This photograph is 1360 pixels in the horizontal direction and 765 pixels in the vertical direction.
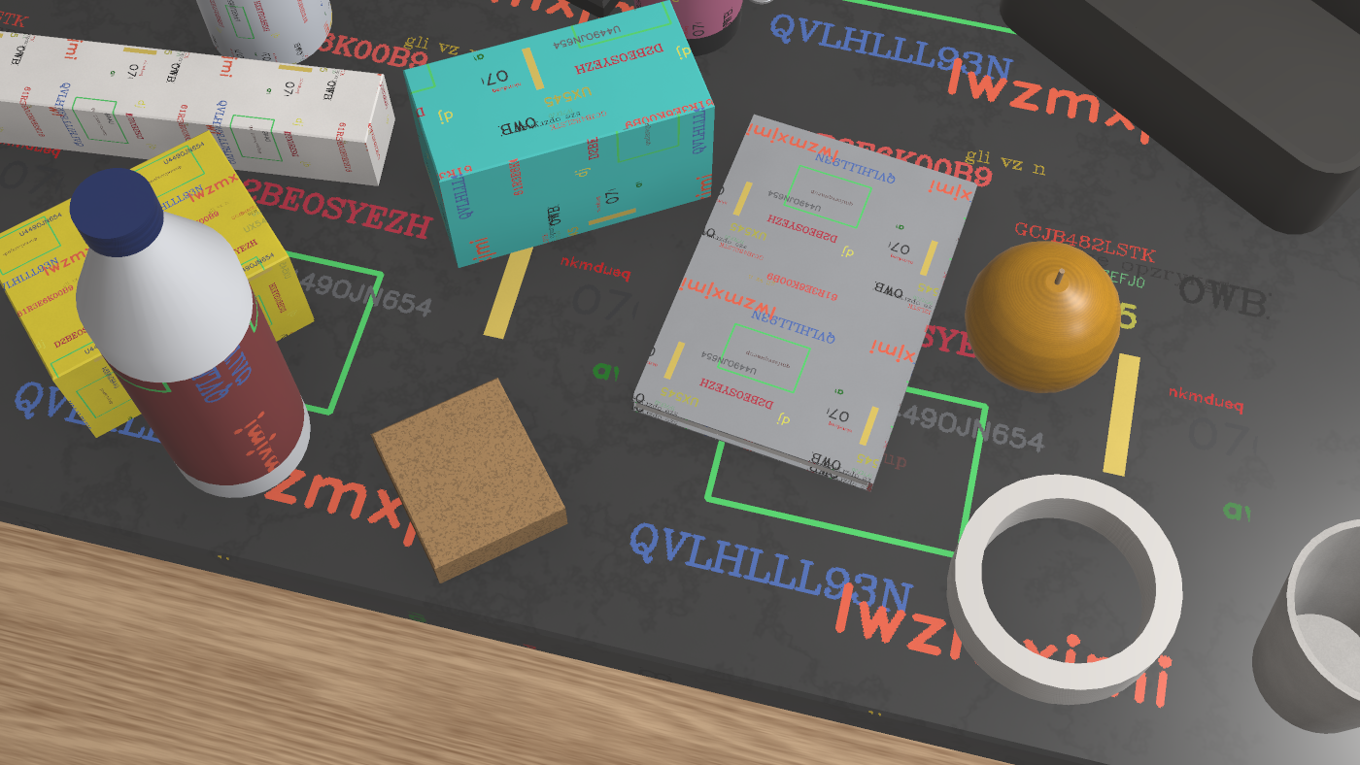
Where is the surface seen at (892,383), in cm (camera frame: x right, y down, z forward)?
(10.0, 0.1, 77.6)

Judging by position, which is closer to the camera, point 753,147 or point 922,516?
point 922,516

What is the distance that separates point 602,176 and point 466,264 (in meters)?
0.084

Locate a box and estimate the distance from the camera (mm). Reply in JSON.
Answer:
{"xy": [469, 480], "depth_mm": 742}

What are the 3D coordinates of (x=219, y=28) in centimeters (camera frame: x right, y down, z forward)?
(-23.3, -17.9, 83.6)

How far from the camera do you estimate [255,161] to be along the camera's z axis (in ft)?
2.718

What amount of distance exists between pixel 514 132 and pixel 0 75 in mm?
268

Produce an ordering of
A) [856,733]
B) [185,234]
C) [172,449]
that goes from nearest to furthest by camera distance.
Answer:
[185,234] < [172,449] < [856,733]

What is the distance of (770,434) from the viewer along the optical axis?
76.4cm

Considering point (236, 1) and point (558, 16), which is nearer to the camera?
point (236, 1)

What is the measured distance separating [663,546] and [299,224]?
0.817ft

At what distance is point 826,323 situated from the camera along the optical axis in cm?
79.0

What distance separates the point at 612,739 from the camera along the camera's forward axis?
1.668 meters

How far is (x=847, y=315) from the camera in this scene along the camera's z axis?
0.792 meters

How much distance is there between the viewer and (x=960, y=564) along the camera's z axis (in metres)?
0.723

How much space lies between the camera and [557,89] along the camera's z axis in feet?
2.516

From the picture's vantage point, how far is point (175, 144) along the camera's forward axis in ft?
2.702

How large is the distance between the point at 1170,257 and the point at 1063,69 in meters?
0.122
